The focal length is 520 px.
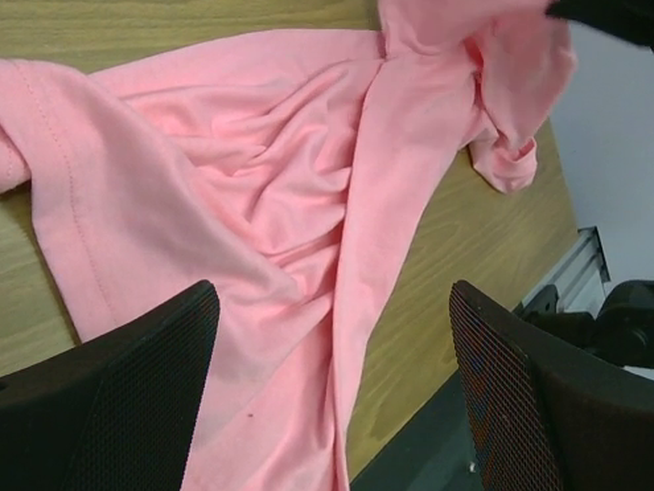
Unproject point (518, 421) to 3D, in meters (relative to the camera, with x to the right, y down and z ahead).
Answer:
(0.034, 0.031, 0.090)

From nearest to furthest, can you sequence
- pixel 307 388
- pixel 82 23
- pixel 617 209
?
1. pixel 82 23
2. pixel 307 388
3. pixel 617 209

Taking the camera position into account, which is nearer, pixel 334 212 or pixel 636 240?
pixel 334 212

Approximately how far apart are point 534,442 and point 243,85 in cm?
27.3

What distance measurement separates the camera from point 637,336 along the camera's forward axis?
0.456 meters

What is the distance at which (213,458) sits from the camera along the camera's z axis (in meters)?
0.266

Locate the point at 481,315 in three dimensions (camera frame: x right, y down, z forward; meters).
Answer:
(0.035, 0.016, 0.116)

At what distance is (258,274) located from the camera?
0.927 feet

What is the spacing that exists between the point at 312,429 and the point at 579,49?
25.75 inches

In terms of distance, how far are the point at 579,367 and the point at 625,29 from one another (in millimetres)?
352

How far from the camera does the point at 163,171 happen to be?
0.238 metres

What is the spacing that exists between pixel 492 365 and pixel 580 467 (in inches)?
1.64

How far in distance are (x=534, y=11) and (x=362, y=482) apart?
0.357 metres

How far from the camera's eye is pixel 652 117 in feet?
2.231

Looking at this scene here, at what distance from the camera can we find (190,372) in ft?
0.426

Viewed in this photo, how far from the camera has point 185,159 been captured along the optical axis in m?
0.252

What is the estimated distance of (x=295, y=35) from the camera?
1.148 feet

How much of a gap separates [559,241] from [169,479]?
26.61 inches

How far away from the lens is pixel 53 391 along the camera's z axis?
75 millimetres

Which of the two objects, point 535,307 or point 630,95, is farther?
point 630,95

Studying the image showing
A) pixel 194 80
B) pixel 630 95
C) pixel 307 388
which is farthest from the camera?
pixel 630 95

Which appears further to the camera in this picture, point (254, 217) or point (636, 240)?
point (636, 240)

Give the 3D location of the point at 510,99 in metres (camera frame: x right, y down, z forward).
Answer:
(0.168, -0.133, 0.460)
